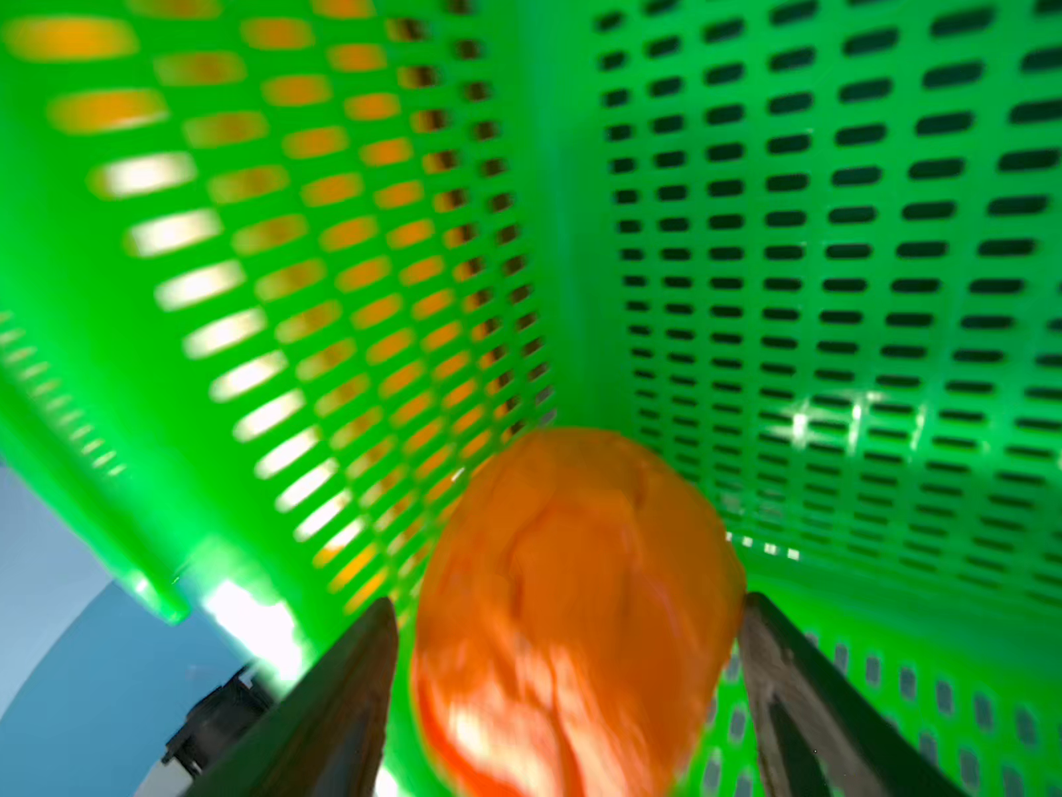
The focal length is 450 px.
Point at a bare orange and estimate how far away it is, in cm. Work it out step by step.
Position in the image: (575, 586)
Opposite edges: (417, 612), (742, 612)
Apparent size = 742 − 417 = 325 px
True size ≈ 7.1 cm
Distance = focal length × true size ÷ apparent size = 450 × 7.1 ÷ 325 = 9.8 cm
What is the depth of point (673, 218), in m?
0.11
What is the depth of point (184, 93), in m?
0.07
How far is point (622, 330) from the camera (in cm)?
12.7
